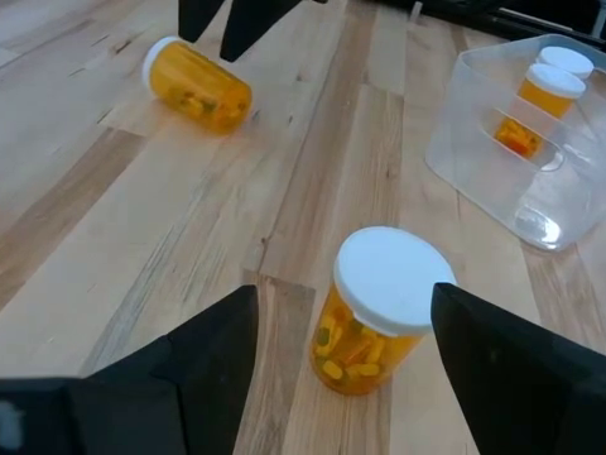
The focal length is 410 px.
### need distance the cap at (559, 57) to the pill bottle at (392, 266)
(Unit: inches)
12.3

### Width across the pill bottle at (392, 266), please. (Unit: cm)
3.8

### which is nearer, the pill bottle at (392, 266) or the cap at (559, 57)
pill bottle

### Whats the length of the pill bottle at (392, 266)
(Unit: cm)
7.8

